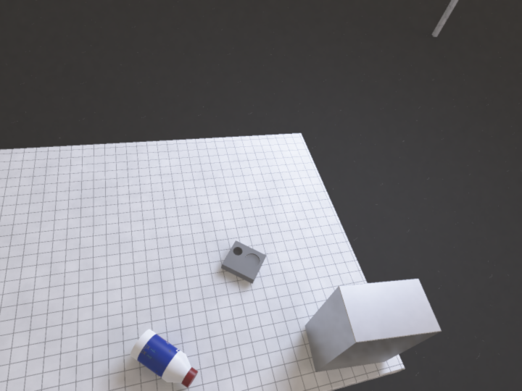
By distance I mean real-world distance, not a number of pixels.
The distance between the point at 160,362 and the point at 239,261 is 9.8in.
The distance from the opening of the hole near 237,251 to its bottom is 0.5in.
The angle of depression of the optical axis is 52 degrees.
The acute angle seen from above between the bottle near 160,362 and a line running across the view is 30 degrees.
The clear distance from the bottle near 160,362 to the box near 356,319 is 8.5in.
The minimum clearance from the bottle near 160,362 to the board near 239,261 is 7.3in.
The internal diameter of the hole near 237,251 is 0.8in.
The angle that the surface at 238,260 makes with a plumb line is 90 degrees.
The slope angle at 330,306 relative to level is 90 degrees.
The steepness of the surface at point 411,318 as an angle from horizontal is 0 degrees.
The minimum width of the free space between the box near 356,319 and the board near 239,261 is 5.3in.
